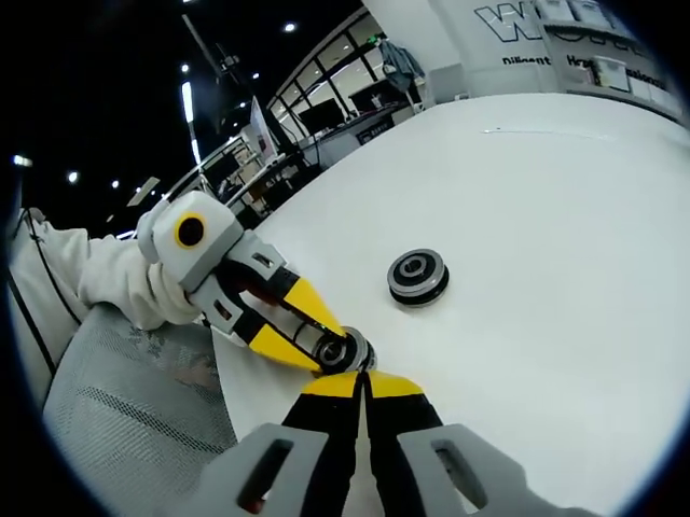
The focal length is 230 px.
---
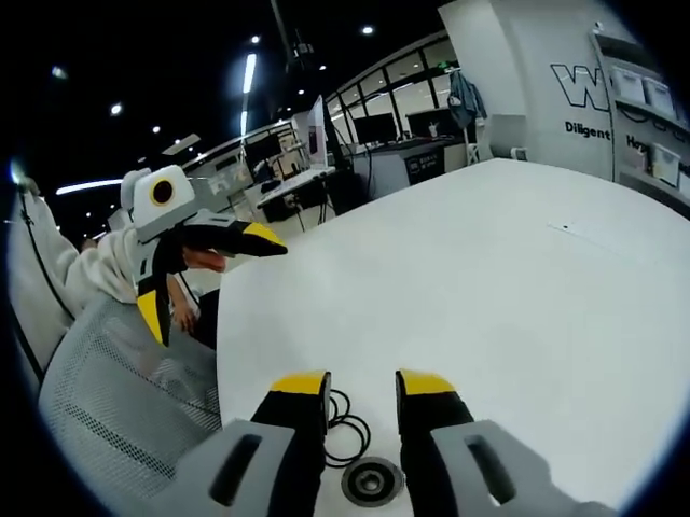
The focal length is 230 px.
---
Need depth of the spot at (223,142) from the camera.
4394 mm
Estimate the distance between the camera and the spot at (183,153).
3898 mm
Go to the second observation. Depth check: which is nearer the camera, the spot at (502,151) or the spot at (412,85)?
the spot at (502,151)
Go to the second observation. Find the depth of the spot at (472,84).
1529 mm
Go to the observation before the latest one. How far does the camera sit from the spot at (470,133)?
362 mm
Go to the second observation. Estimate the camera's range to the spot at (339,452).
135 mm
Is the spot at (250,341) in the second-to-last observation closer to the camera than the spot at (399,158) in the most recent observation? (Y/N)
Y
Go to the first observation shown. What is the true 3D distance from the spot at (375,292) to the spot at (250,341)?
103 mm
